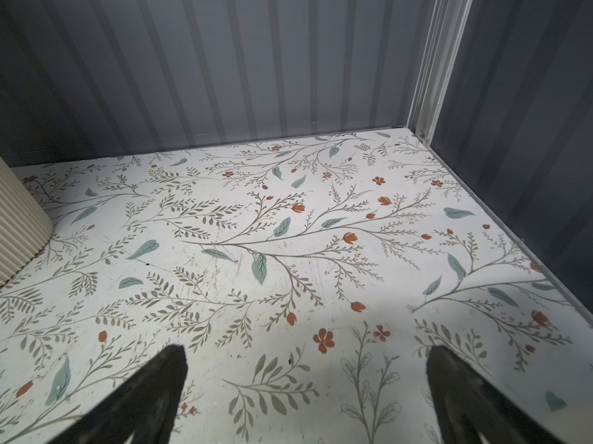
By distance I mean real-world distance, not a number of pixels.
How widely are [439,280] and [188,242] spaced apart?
25.5 cm

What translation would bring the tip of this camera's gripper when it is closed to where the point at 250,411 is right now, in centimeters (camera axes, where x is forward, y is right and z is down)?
(7.3, -3.3, 6.9)

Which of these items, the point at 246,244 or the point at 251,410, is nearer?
the point at 251,410

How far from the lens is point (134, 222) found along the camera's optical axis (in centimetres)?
30.5

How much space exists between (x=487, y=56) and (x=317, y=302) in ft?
1.211

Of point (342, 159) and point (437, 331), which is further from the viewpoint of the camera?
point (342, 159)

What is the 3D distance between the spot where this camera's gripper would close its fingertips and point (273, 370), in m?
0.105

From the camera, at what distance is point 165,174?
373mm

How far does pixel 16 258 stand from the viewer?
10.27 inches

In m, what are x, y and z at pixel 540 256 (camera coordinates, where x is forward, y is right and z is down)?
(0.277, 0.283, 0.037)

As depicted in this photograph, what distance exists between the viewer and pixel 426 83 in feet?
1.363

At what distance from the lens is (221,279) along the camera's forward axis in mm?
241

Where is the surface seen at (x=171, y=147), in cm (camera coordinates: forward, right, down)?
(46.3, -22.8, -12.8)

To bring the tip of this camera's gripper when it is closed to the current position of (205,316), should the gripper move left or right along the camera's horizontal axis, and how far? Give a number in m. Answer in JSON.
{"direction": "left", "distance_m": 0.079}

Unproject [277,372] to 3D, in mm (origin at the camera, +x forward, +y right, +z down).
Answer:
(183, -14, 102)

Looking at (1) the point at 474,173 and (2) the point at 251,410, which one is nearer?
(2) the point at 251,410

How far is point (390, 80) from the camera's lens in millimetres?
420

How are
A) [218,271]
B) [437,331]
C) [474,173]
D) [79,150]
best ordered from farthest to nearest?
1. [79,150]
2. [474,173]
3. [218,271]
4. [437,331]

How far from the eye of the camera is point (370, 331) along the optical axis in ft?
0.646

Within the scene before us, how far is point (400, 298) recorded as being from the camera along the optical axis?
0.702 feet

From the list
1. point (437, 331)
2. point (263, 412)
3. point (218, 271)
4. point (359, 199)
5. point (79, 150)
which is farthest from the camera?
point (79, 150)

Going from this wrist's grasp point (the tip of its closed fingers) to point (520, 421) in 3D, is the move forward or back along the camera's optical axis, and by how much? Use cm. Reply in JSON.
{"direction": "back", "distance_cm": 3.8}

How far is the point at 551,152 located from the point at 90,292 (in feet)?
1.568

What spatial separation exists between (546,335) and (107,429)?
268mm

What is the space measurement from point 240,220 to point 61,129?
374 millimetres

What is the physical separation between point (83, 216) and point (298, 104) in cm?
34.5

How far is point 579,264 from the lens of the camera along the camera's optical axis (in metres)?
0.238
